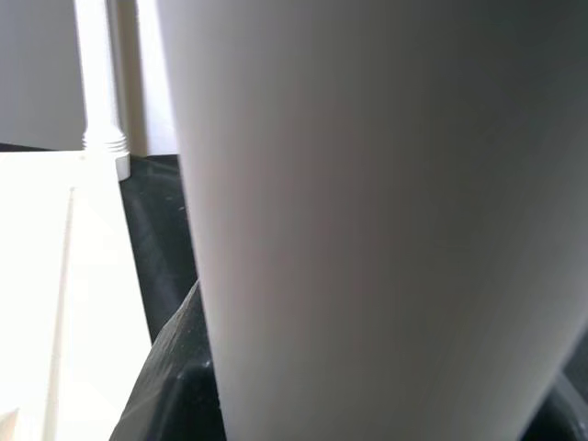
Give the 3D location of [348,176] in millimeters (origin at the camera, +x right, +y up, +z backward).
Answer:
(7, 5, -45)

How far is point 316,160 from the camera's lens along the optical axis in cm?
4.5

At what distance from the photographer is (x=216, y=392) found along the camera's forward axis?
6.2cm

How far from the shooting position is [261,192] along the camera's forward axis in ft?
0.157

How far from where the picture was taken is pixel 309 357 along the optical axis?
5.7cm

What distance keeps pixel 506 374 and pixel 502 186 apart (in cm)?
3.2

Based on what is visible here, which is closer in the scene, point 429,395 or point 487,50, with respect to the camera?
point 487,50

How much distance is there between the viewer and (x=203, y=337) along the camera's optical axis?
0.061 meters

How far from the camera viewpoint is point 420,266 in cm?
4.8

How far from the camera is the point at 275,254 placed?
5.1 cm

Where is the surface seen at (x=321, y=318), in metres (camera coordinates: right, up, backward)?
(0.004, -0.015, -0.053)

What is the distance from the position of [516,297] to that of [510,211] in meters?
0.013

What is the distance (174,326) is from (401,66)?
0.054 meters

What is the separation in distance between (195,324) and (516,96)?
0.057m

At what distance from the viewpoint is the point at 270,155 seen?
0.046 metres

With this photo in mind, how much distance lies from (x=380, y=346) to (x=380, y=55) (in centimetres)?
3.9

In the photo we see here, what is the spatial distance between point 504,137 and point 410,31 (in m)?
0.016

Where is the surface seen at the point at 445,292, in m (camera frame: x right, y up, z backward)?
(0.020, -0.010, -0.050)

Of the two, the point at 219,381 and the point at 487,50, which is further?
the point at 219,381

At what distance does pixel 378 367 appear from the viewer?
0.057 meters
